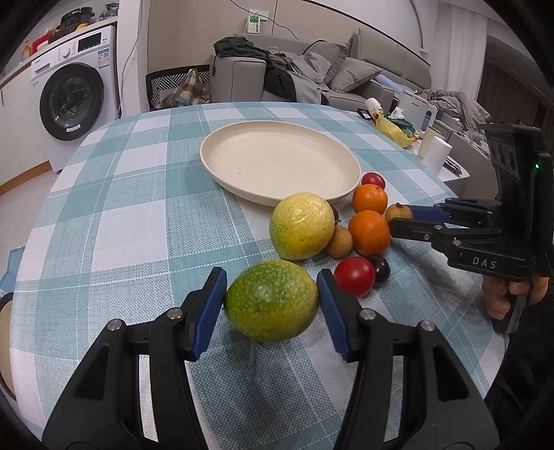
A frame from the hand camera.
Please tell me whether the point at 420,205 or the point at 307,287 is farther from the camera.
point at 420,205
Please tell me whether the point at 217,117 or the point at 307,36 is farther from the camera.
point at 307,36
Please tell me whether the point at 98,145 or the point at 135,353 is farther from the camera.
point at 98,145
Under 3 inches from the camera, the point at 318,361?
nope
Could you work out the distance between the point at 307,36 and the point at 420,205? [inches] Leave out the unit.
77.4
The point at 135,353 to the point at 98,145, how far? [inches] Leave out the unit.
15.3
